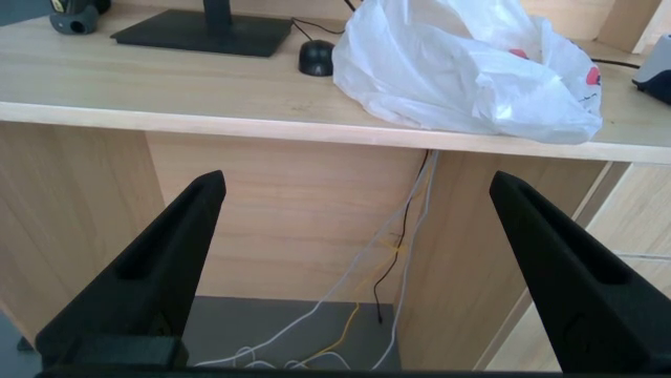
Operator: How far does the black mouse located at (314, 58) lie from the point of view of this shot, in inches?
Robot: around 16.4 inches
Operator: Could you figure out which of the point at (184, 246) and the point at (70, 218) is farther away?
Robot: the point at (70, 218)
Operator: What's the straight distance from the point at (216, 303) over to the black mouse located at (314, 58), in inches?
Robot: around 36.9 inches
